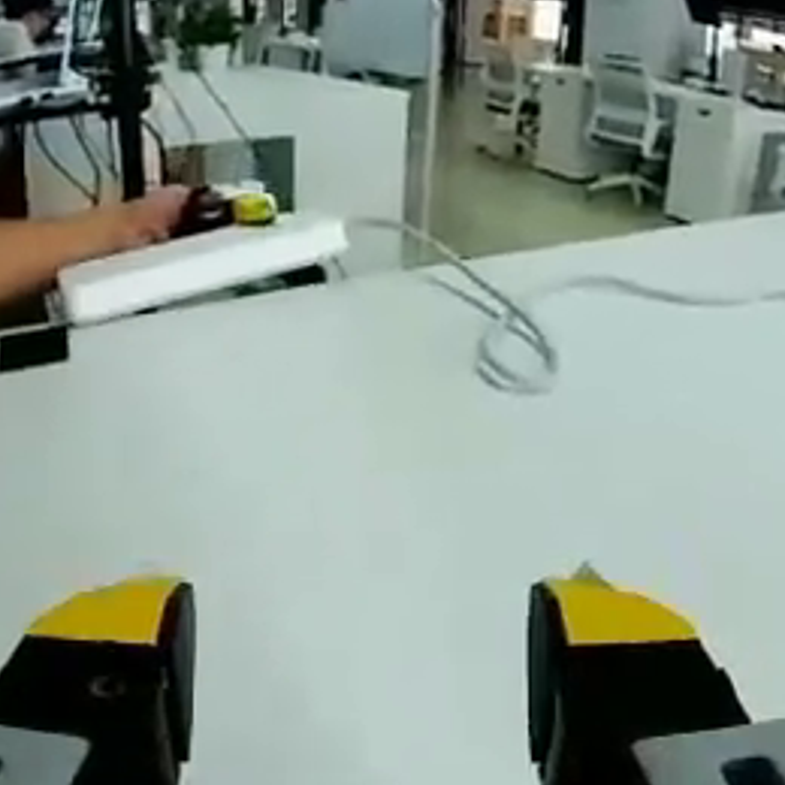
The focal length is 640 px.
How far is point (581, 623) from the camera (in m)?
0.09
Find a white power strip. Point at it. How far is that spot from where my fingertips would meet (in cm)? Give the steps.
Where the fingertips would meet: pixel (413, 559), depth ≈ 12.8 cm
White power strip: pixel (230, 258), depth ≈ 45.7 cm
Ahead = object depth − fingertip depth = 45.7 − 12.8 = 32.9 cm
Right of the fingertips ≈ -10.6 cm
Down from the fingertips ≈ -8.6 cm
Distance = √(ahead² + right² + down²) = √(32.9² + (-10.6)² + (-8.6)²) = 35.6 cm
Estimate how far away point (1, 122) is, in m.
0.60
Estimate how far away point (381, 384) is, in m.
0.36
